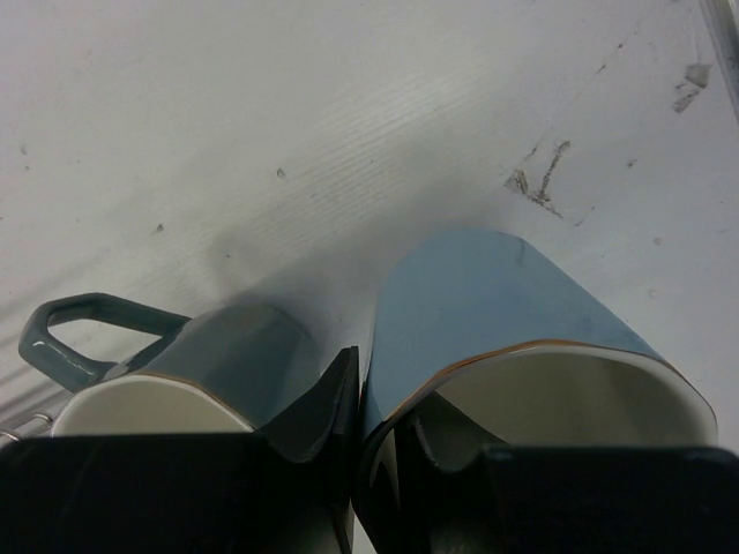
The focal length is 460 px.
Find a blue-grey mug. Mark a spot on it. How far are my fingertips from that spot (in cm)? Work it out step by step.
Where the fingertips would meet: at (374, 339), depth ≈ 14.9 cm
Blue-grey mug: at (226, 368), depth ≈ 16.5 cm
Forward = object depth − fingertip depth = 16.5 − 14.9 = 1.6 cm
Right of the fingertips ≈ -5.4 cm
Down from the fingertips ≈ 1.3 cm
Total distance = √(forward² + right² + down²) = √(1.6² + (-5.4)² + 1.3²) = 5.8 cm
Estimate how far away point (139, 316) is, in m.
0.204
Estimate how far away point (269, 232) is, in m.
0.239
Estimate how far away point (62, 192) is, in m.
0.242
